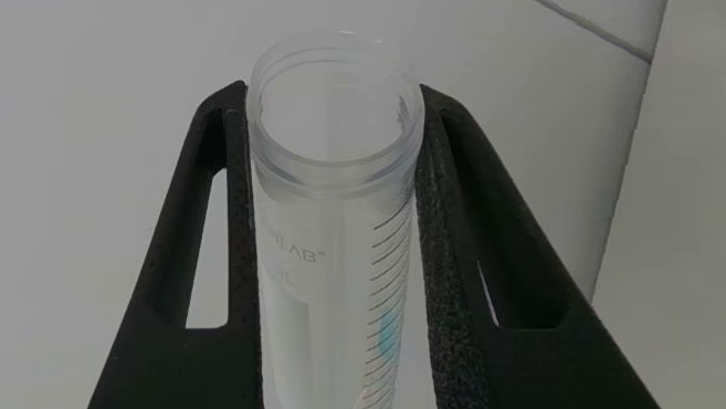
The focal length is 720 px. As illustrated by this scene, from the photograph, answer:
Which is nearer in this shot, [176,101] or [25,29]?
[25,29]

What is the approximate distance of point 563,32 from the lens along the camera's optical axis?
479mm

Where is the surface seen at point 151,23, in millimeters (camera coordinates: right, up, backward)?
(-112, 95, -360)

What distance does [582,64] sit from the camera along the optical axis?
48.7cm

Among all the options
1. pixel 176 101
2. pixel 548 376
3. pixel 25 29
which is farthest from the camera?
pixel 176 101

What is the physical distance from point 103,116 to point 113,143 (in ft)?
0.048

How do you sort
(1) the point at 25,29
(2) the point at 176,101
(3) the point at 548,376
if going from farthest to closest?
1. (2) the point at 176,101
2. (1) the point at 25,29
3. (3) the point at 548,376

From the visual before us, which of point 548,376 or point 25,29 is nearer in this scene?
point 548,376

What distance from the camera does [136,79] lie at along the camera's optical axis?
0.357 metres

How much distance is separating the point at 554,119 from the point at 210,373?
0.429 metres

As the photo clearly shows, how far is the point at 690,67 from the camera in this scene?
1.552 ft

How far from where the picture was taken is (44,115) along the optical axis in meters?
0.338

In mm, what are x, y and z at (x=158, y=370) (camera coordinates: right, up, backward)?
(-21, -17, -74)

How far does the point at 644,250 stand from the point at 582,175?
0.058 metres

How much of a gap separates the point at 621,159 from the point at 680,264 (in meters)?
0.089

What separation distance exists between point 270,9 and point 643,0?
0.277m

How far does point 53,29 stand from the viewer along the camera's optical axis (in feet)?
1.110

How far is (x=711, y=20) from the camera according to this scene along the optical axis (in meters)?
0.469

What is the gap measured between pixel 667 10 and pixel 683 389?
0.817 ft

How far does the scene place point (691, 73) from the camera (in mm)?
470

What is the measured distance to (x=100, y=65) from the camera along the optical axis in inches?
13.74

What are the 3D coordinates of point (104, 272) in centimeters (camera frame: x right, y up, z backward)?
(-13.0, -3.4, -35.0)
